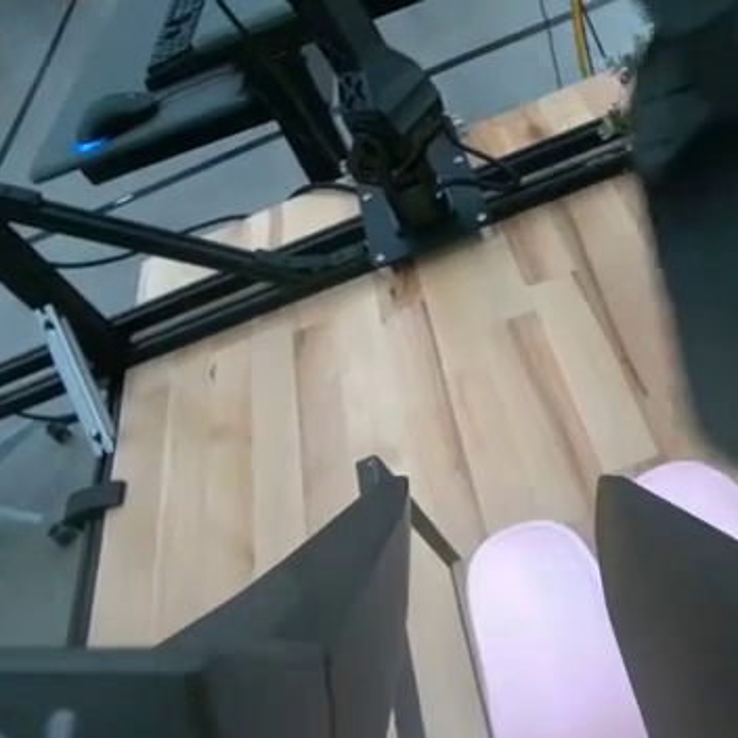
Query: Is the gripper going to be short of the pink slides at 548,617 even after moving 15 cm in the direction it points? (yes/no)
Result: Yes.
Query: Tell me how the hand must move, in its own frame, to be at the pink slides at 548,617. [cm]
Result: Shift 4.3 cm right, 18.6 cm down and 19.5 cm forward.
